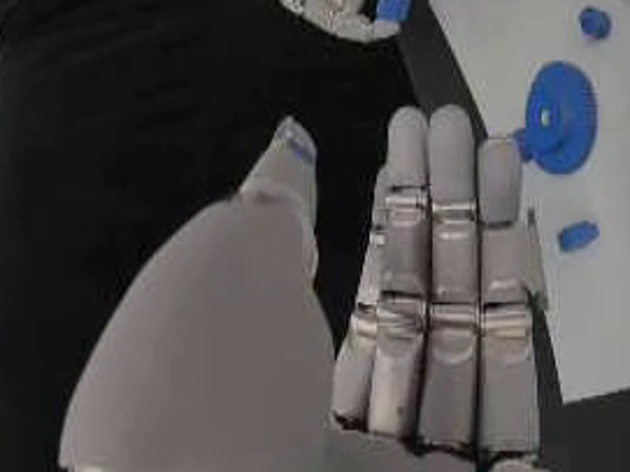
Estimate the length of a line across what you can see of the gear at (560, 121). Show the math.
True size: about 6.0 cm
Edge pixels: (560, 61), (560, 175)
Apparent size = 175 - 61 = 114 px
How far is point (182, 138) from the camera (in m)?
0.757
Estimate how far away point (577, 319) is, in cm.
16.8
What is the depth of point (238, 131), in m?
0.759
